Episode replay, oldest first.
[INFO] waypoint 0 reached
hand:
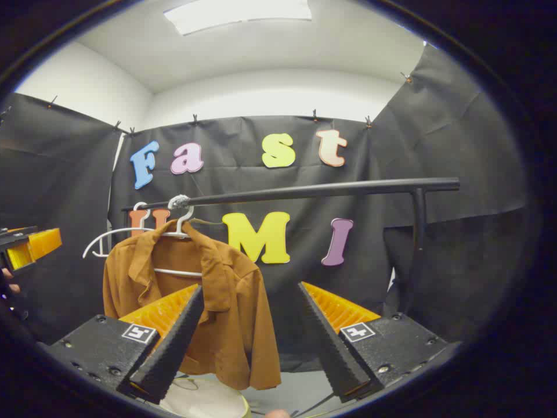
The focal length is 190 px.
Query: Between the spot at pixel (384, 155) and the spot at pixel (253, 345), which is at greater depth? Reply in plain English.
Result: Between the spot at pixel (384, 155) and the spot at pixel (253, 345), the more distant from the lens is the spot at pixel (384, 155).
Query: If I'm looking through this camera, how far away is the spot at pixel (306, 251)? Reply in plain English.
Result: The depth of the spot at pixel (306, 251) is 94.3 cm.
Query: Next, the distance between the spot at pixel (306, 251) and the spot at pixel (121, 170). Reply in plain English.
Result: Taking depth into account, the spot at pixel (306, 251) and the spot at pixel (121, 170) are 133.4 cm apart.
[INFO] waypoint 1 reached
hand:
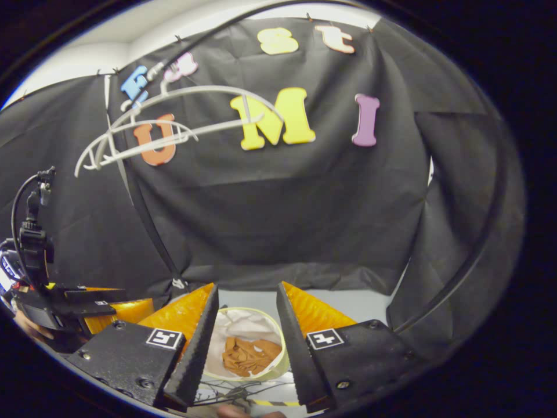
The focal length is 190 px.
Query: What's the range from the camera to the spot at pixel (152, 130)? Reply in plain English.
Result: In this image, the depth of the spot at pixel (152, 130) is roughly 74.5 cm.
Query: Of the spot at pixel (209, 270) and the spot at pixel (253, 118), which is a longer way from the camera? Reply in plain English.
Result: Depth comparison of the spot at pixel (209, 270) and the spot at pixel (253, 118): the farther is the spot at pixel (209, 270).
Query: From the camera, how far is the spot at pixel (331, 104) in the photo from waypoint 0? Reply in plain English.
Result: Measured from the camera, the spot at pixel (331, 104) in the photo from waypoint 0 is 143.8 cm away.
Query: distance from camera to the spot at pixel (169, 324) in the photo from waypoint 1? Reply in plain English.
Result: Measured from the camera, the spot at pixel (169, 324) in the photo from waypoint 1 is 7.1 cm away.
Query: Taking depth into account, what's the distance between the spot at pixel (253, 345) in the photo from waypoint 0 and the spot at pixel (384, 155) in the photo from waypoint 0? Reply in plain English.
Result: The spot at pixel (384, 155) in the photo from waypoint 0 lies at a distance from the spot at pixel (253, 345) in the photo from waypoint 0 of about 128.4 cm.
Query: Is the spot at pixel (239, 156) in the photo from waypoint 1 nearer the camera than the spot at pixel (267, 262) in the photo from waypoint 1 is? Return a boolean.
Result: True
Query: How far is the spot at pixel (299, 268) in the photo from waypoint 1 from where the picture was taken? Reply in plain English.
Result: The spot at pixel (299, 268) in the photo from waypoint 1 sits 118.9 cm from the camera.
